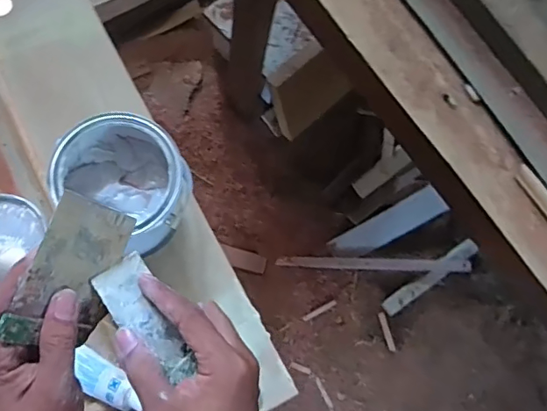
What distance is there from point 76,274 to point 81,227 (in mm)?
36

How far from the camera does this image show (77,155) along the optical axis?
579mm

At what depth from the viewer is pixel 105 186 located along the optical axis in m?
0.604

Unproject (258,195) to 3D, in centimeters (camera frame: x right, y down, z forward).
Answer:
(-5.2, -3.1, 151.5)

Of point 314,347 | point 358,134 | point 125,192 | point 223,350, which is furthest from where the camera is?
point 358,134

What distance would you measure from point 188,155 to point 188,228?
877mm

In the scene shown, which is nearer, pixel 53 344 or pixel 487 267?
pixel 53 344

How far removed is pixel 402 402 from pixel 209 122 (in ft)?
3.221

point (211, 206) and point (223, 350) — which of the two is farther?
point (211, 206)

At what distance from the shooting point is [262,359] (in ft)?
2.159

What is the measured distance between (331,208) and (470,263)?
418 millimetres

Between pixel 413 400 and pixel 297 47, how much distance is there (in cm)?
103.1

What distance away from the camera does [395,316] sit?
151.7 cm

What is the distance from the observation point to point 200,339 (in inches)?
13.88

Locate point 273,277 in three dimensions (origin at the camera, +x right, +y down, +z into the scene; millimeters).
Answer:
(-6, 209, 1496)

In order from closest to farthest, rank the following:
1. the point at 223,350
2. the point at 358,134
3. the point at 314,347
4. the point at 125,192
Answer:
1. the point at 223,350
2. the point at 125,192
3. the point at 314,347
4. the point at 358,134

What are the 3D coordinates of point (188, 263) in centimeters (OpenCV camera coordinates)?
(-11.8, 7.9, 67.0)

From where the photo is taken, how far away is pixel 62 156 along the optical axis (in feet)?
1.764

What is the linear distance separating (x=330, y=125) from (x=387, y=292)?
0.538m

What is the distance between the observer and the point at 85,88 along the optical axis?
0.707 meters

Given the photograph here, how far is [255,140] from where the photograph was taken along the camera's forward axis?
158.8 cm

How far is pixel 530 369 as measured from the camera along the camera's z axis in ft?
5.415

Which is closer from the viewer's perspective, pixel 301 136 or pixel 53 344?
pixel 53 344
